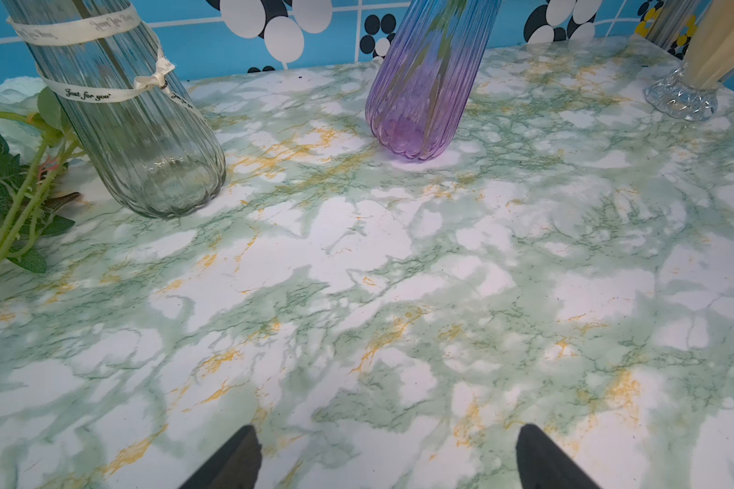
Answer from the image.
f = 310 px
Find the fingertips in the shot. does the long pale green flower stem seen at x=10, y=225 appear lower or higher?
higher

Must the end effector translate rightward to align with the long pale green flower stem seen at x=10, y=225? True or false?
false

